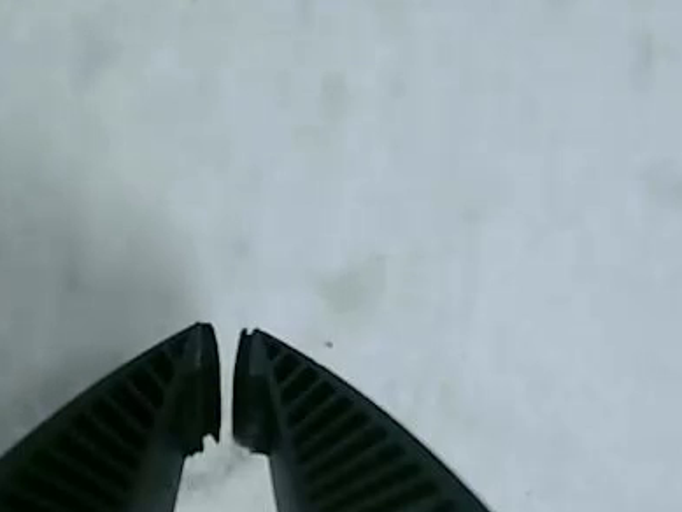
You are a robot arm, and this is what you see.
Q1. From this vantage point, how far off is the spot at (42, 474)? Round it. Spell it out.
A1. Ten centimetres.

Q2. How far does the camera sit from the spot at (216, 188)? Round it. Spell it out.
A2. Sixteen centimetres.

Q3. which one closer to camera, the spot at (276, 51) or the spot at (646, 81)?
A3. The spot at (276, 51).

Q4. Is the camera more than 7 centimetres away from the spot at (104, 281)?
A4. Yes.

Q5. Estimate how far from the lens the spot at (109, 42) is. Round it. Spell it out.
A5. Fifteen centimetres.

